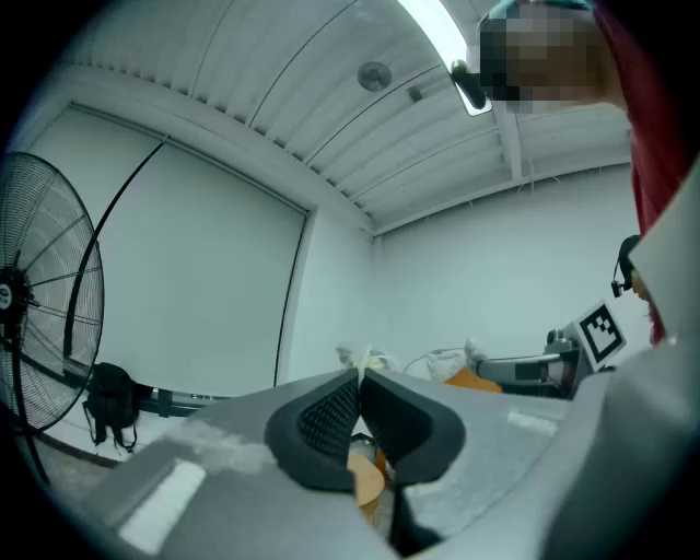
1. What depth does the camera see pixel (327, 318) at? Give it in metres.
1.549
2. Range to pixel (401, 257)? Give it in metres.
2.003
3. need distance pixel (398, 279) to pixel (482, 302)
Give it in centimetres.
95.0
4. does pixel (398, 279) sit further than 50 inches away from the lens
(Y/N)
Y
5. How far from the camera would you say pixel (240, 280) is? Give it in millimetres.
1209
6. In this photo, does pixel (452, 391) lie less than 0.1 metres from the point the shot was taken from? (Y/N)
Y
